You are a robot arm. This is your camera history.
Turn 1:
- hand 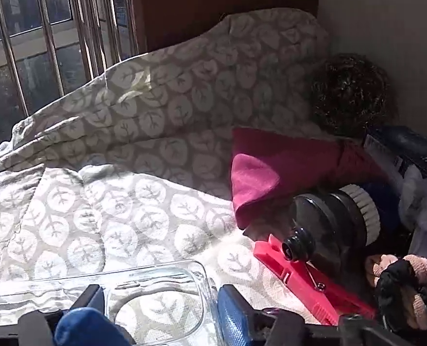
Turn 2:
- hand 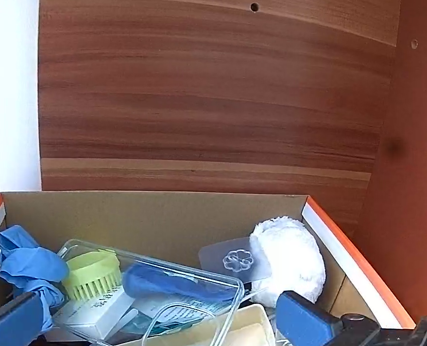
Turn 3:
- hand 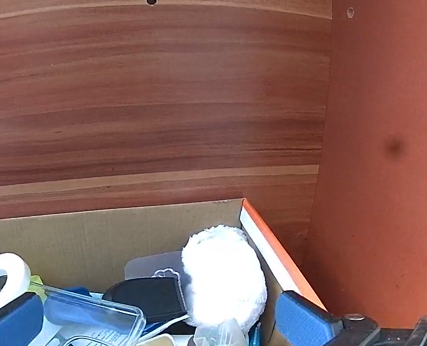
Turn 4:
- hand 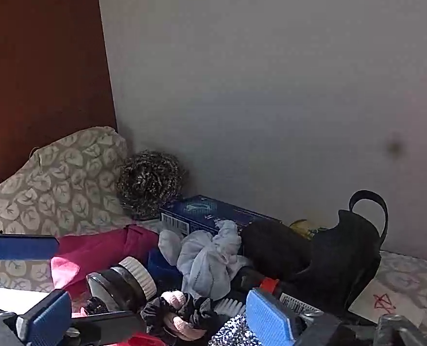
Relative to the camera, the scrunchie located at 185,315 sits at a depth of 18.0cm.
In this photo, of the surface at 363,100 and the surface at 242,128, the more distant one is the surface at 242,128.
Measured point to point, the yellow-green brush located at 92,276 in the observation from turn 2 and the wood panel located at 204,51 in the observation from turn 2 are 19.3cm apart.
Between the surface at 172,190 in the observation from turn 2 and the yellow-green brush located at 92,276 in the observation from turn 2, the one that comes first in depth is the yellow-green brush located at 92,276 in the observation from turn 2.
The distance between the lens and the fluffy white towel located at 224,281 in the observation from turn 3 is 23.0cm.
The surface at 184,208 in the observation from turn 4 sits 32.4cm from the camera.
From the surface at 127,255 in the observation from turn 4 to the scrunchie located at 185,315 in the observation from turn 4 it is 8.0cm.
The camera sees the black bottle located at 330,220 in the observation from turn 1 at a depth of 15.0cm.
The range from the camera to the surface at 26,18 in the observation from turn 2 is 23.9cm.
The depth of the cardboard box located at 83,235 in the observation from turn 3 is 27.1cm.
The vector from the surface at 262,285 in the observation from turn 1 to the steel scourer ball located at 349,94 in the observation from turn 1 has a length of 18.9cm.
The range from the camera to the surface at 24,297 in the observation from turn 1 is 15.8cm.
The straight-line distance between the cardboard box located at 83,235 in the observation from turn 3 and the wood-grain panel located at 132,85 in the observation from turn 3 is 12.4cm.
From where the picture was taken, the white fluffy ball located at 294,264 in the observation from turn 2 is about 25.7cm away.
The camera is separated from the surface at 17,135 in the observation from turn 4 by 29.8cm.
